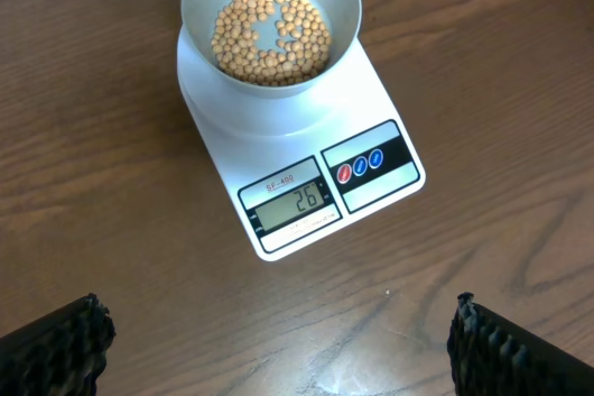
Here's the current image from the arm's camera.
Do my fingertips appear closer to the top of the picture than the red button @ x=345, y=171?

No.

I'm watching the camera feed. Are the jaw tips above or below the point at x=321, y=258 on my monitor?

The jaw tips appear below the point at x=321, y=258 in the picture.

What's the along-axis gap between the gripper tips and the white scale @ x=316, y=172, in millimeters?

Around 198 mm forward.

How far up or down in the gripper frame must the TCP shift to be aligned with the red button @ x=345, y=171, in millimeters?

The up/down offset of the red button @ x=345, y=171 from the tool axis, in the gripper frame, is 40 mm down.

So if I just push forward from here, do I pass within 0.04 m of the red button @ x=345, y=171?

no

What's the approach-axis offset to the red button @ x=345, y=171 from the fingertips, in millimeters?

200 mm more.

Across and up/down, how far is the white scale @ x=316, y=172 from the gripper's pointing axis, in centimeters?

Go 2.7 cm to the right and 4.0 cm down.

